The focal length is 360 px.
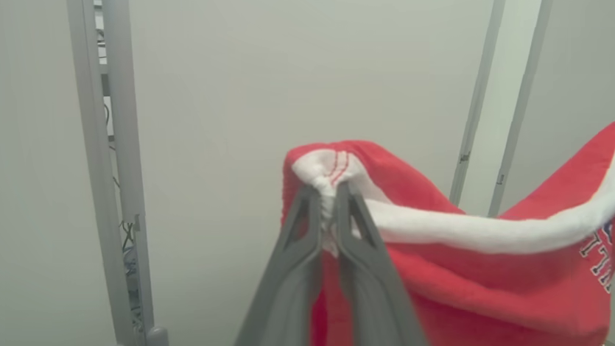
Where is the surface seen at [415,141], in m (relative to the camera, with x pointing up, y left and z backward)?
(0.087, -0.305, -1.008)

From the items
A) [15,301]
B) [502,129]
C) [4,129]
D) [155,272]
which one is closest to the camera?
[4,129]

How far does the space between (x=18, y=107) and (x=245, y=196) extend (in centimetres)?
39.8

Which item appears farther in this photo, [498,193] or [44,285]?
[498,193]

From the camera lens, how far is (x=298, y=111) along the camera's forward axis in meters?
0.730

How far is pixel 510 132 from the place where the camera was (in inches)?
42.64

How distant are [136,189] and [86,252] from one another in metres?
0.124

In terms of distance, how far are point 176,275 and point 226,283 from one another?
0.118 m

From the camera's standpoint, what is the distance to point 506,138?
3.622ft

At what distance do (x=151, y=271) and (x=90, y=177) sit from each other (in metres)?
0.215

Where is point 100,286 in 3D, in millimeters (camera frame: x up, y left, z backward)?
(-193, 354, -663)

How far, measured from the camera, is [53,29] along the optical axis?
445 mm

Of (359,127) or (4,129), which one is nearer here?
(4,129)

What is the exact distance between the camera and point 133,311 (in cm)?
73.4

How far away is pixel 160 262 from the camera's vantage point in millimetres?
719

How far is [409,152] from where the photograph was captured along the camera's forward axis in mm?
1001

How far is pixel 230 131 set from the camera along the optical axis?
0.681 m
